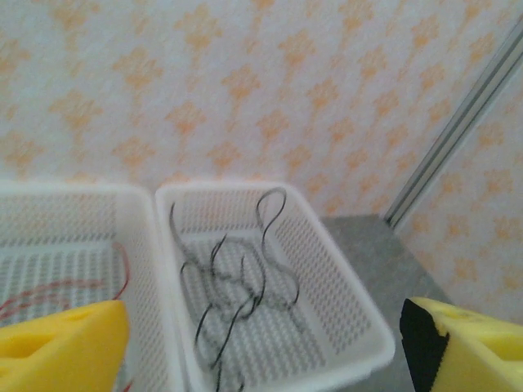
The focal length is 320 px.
Q: How far is it from the fingertips to the baskets at (163, 269), in centimeters?
A: 33.2 cm
